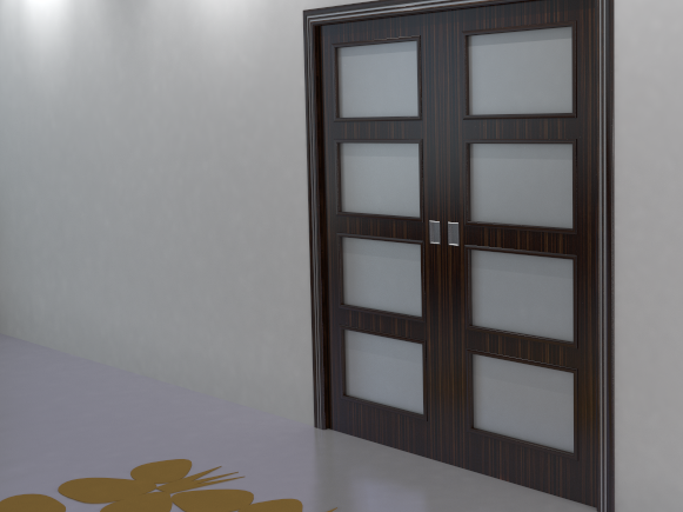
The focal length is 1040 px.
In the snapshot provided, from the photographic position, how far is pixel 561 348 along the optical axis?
4115 millimetres

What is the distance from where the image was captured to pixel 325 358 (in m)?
5.19

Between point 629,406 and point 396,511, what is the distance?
1.00 metres

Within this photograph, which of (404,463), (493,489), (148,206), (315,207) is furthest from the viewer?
(148,206)

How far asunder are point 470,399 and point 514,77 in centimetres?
139

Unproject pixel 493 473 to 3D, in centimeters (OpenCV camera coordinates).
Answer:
(65, 93, 446)

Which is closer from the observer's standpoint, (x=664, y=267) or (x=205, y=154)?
(x=664, y=267)

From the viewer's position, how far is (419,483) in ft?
14.5

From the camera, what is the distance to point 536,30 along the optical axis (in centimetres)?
405

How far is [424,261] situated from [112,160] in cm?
266

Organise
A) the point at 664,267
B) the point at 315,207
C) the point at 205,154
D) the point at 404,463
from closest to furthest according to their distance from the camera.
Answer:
1. the point at 664,267
2. the point at 404,463
3. the point at 315,207
4. the point at 205,154

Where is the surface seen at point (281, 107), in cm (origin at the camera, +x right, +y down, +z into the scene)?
(-30, -74, 522)

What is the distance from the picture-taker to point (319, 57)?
501 centimetres

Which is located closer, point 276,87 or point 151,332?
point 276,87

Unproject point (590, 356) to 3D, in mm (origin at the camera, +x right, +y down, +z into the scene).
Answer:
(967, 388, 4012)

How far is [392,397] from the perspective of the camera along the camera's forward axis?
490 cm

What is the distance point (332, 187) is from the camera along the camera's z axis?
5.04 m

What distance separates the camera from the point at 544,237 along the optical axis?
4115 mm

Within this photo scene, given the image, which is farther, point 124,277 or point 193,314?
point 124,277

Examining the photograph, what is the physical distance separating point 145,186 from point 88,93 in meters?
0.84

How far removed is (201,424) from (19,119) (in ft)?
10.1

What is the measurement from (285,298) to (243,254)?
1.29 feet

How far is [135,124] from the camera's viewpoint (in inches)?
246
